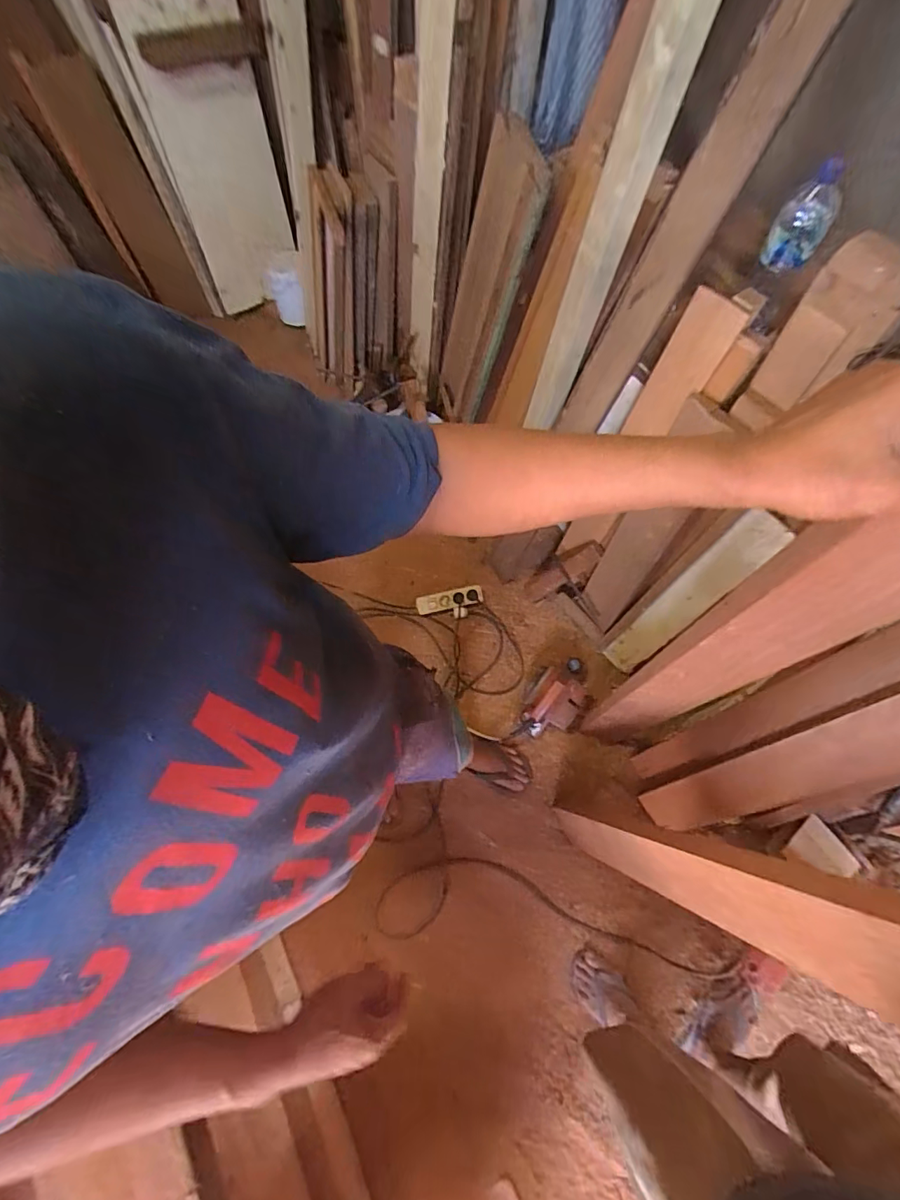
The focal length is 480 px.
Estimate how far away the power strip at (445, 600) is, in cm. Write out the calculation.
Endpoints: (416, 610), (483, 598)
Actual span ≈ 21.4 cm
Apparent span = √((483 - 416)² + (610 - 598)²) = 68 px
Depth = focal length · actual span / apparent span = 480 · 21.4 / 68 = 151.1 cm
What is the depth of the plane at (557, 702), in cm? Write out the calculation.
Endpoints: (582, 662), (531, 735)
Actual span ≈ 25.4 cm
Apparent span = √((582 - 531)² + (735 - 662)²) = 89 px
Depth = focal length · actual span / apparent span = 480 · 25.4 / 89 = 137.0 cm
